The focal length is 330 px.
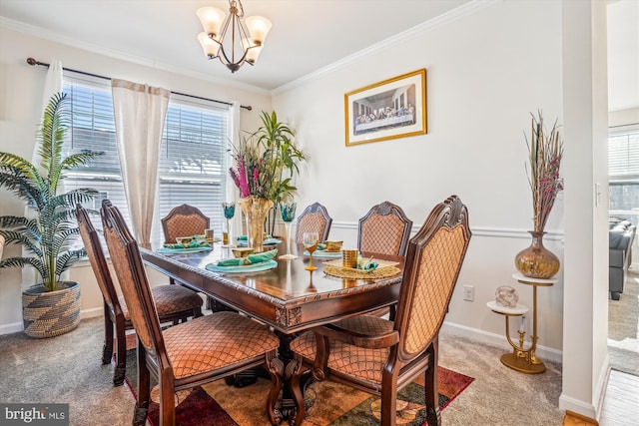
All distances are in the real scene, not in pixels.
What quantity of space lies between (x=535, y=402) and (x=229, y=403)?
1.62 meters

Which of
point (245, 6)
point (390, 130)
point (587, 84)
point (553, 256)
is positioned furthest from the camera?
point (390, 130)

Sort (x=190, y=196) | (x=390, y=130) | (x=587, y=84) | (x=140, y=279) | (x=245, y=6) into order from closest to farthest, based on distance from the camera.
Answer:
(x=140, y=279) → (x=587, y=84) → (x=245, y=6) → (x=390, y=130) → (x=190, y=196)

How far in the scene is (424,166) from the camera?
9.57 feet

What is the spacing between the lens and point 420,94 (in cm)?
291

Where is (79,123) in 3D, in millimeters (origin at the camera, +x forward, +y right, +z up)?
(3170, -2331, 872)

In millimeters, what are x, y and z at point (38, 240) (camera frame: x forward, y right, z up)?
(2674, -2301, -229)

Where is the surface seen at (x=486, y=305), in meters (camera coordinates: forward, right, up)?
(2.37, 1.22, -0.67)

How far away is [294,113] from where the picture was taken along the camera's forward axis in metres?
4.27

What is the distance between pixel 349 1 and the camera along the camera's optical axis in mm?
2527

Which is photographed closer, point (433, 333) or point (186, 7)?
point (433, 333)

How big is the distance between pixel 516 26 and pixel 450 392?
2.52 metres

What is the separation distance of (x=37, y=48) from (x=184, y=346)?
128 inches

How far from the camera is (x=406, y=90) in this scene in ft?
9.89

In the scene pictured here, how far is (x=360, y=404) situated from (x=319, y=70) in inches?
135

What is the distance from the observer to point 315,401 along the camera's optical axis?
1713 mm

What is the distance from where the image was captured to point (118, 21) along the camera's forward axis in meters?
2.79

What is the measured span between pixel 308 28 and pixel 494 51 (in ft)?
5.12

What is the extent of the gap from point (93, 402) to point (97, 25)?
2.96 m

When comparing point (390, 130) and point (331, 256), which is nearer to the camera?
point (331, 256)

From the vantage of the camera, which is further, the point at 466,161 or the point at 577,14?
the point at 466,161

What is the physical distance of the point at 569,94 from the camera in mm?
1608

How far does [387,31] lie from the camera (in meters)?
2.98
